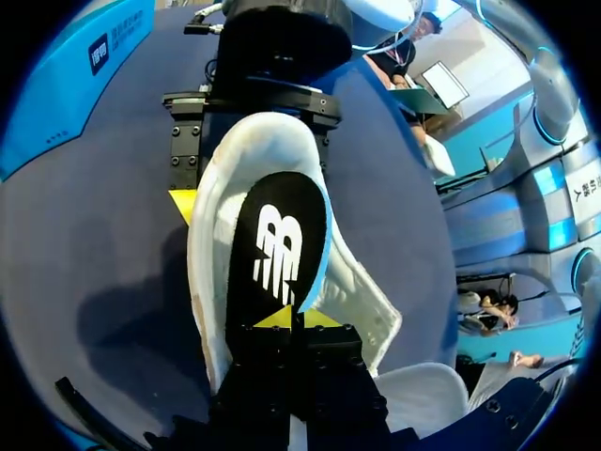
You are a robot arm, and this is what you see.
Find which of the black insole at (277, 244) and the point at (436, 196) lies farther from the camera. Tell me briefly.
The point at (436, 196) lies farther out.

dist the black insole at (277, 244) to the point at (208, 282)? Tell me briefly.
Roughly 4.0 cm in a straight line.

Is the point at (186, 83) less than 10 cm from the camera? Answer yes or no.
no

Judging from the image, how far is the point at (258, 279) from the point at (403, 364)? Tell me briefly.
roughly 28.0 cm

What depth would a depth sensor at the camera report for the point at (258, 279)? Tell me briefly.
Depth: 10.1 cm.

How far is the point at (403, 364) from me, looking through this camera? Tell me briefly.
Maybe 22.0 cm.

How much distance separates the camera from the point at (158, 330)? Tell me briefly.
12.3 cm.

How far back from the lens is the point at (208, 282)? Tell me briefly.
Maybe 8.2 cm.

